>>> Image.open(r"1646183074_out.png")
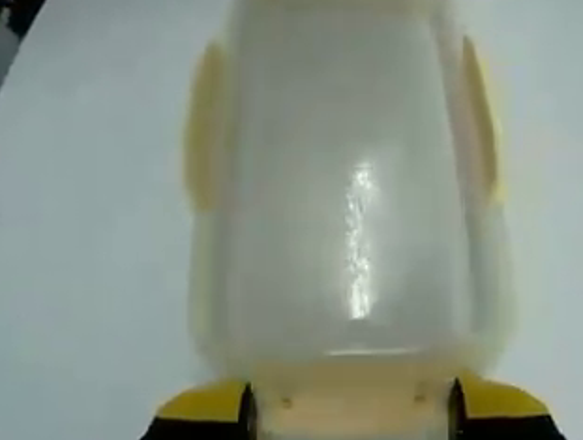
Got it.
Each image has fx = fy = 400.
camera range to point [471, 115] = 15 cm
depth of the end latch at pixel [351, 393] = 12 cm
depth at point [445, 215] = 13 cm
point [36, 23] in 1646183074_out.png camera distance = 22 cm
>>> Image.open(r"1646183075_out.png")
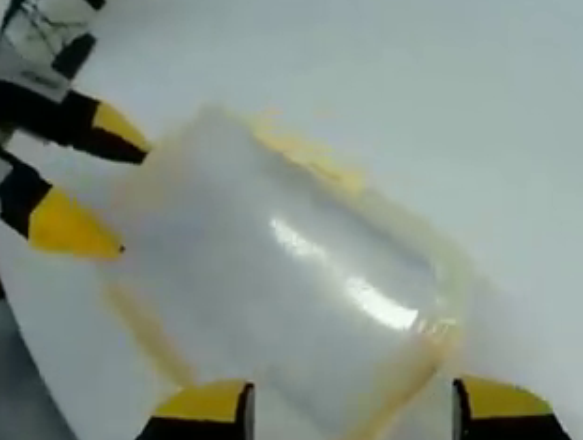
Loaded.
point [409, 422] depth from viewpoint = 18 cm
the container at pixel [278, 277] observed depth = 24 cm
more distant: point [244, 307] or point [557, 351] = Point [244, 307]
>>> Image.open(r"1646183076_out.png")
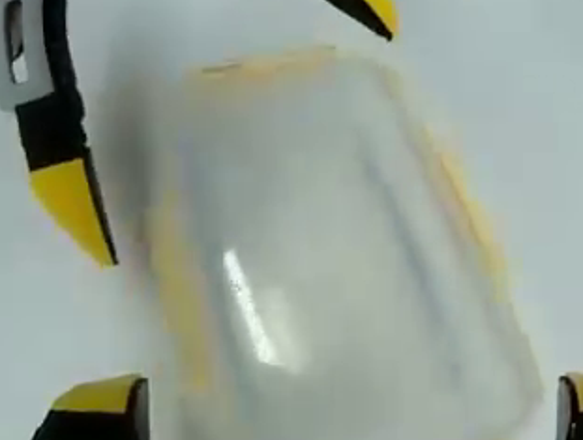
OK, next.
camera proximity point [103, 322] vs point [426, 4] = Point [103, 322]
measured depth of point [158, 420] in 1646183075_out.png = 9 cm
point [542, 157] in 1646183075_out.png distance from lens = 19 cm
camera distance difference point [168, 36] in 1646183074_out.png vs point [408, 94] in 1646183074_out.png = 4 cm
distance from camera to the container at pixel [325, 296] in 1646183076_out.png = 20 cm
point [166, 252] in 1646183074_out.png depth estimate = 15 cm
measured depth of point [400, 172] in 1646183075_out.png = 23 cm
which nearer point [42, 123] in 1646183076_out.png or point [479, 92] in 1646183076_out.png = Point [42, 123] in 1646183076_out.png
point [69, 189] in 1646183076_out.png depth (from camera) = 12 cm
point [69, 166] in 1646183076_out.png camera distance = 12 cm
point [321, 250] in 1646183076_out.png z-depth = 21 cm
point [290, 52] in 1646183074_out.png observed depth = 17 cm
